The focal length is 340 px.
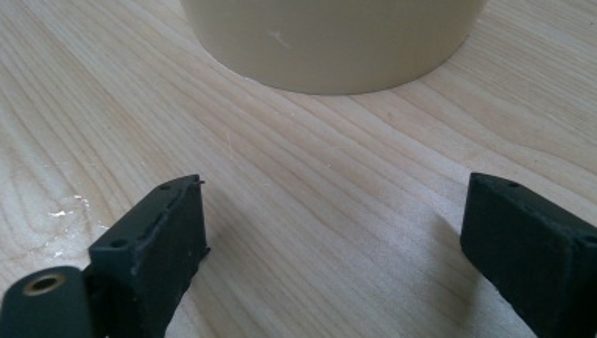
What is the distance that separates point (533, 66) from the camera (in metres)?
0.135

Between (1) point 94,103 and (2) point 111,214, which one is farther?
(1) point 94,103

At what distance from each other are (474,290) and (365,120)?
2.55 inches

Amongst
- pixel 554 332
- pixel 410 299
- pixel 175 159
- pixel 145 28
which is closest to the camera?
pixel 554 332

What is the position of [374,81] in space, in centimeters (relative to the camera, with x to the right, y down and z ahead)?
(2.8, -3.2, 12.5)

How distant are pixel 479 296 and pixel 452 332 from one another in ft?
0.043

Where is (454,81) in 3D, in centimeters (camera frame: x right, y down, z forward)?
(6.1, -3.4, 13.2)

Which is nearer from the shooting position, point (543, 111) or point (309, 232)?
point (309, 232)

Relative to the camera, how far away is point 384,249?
0.101 meters

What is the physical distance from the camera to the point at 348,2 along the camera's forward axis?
0.309 feet

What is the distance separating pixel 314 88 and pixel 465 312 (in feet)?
0.286

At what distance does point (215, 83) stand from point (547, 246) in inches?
4.62

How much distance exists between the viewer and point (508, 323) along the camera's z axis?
9.0 centimetres

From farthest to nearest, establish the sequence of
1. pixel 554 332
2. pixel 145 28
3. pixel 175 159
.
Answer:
1. pixel 145 28
2. pixel 175 159
3. pixel 554 332

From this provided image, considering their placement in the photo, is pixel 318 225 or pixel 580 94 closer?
pixel 318 225

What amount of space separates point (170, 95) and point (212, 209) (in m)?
0.052

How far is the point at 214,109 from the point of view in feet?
0.419

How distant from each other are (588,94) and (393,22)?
3.45 inches

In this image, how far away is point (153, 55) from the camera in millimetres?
142

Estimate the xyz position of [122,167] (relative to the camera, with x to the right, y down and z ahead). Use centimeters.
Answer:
(-6.0, -0.1, 11.6)

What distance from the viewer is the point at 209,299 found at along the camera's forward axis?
0.095 metres

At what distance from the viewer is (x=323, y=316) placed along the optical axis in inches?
3.63

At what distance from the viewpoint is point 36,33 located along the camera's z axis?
150mm
